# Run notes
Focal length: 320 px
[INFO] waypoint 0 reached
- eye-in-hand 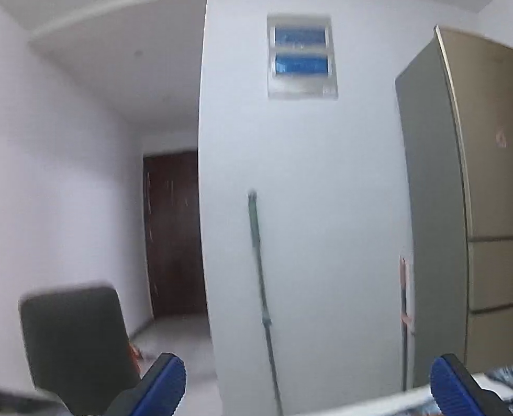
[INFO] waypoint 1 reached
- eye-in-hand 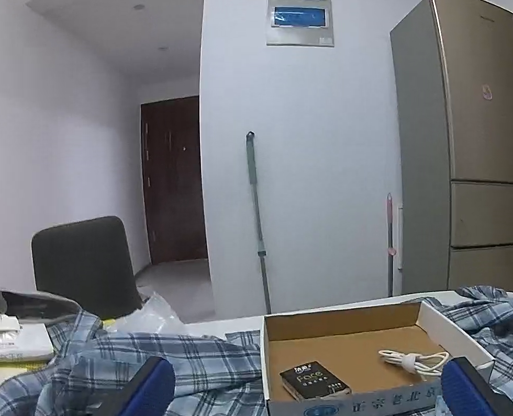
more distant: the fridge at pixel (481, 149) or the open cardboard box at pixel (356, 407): The fridge
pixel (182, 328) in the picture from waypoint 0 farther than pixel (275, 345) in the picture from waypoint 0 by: 2.16 m
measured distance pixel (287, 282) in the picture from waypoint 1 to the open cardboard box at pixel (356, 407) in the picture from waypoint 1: 1.28 m
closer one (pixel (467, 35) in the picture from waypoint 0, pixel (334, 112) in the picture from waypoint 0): Pixel (467, 35) in the picture from waypoint 0
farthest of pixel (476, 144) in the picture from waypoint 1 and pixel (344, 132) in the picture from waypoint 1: Pixel (344, 132) in the picture from waypoint 1
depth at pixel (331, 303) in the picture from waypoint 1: 1.51 m
